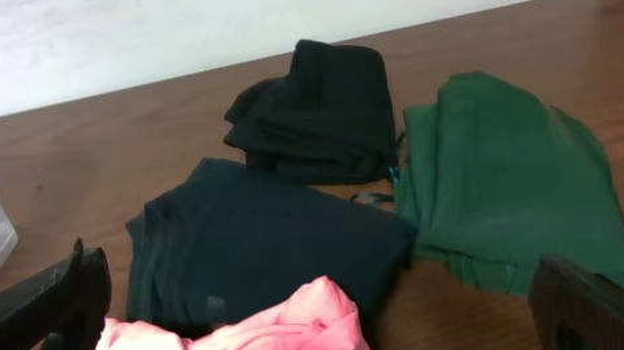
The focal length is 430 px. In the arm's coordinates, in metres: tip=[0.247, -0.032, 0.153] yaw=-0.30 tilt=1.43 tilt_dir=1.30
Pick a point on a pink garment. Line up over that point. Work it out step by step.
Pink garment: pixel (300, 334)
Where the gripper would land: below the image
Offset right in the image ≈ -0.032 m
Offset up in the image ≈ 0.059 m
Image right, in the arm's axes = (cos(yaw), sin(yaw)) = (cos(-0.30), sin(-0.30)) = (0.955, -0.296)
Image up, in the arm's axes = (-sin(yaw), cos(yaw)) = (0.296, 0.955)
Move = offset right * image right + offset up * image up = -0.032 * (0.955, -0.296) + 0.059 * (0.296, 0.955) = (-0.013, 0.066) m
New position = tip + move = (0.247, -0.032) + (-0.013, 0.066) = (0.234, 0.034) m
Distance to move = sqrt((-0.013)^2 + 0.066^2) = 0.067 m
Lined up already (within 0.02 m)? 0.067 >= 0.02, so no
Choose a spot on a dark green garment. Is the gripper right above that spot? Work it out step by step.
Dark green garment: pixel (505, 194)
Where the gripper would land: below the image
Offset right in the image ≈ 0.093 m
Offset up in the image ≈ 0.139 m
Image right, in the arm's axes = (cos(yaw), sin(yaw)) = (cos(-0.30), sin(-0.30)) = (0.955, -0.296)
Image up, in the arm's axes = (-sin(yaw), cos(yaw)) = (0.296, 0.955)
Move = offset right * image right + offset up * image up = 0.093 * (0.955, -0.296) + 0.139 * (0.296, 0.955) = (0.130, 0.105) m
New position = tip + move = (0.247, -0.032) + (0.130, 0.105) = (0.377, 0.073) m
Distance to move = sqrt(0.130^2 + 0.105^2) = 0.167 m
Lined up (within 0.02 m)? 0.167 >= 0.02, so no
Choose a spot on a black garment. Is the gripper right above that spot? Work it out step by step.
Black garment: pixel (312, 131)
Where the gripper would land: below the image
Offset right in the image ≈ -0.028 m
Offset up in the image ≈ 0.228 m
Image right, in the arm's axes = (cos(yaw), sin(yaw)) = (cos(-0.30), sin(-0.30)) = (0.955, -0.296)
Image up, in the arm's axes = (-sin(yaw), cos(yaw)) = (0.296, 0.955)
Move = offset right * image right + offset up * image up = -0.028 * (0.955, -0.296) + 0.228 * (0.296, 0.955) = (0.041, 0.226) m
New position = tip + move = (0.247, -0.032) + (0.041, 0.226) = (0.288, 0.194) m
Distance to move = sqrt(0.041^2 + 0.226^2) = 0.230 m
Lined up (within 0.02 m)? 0.230 >= 0.02, so no
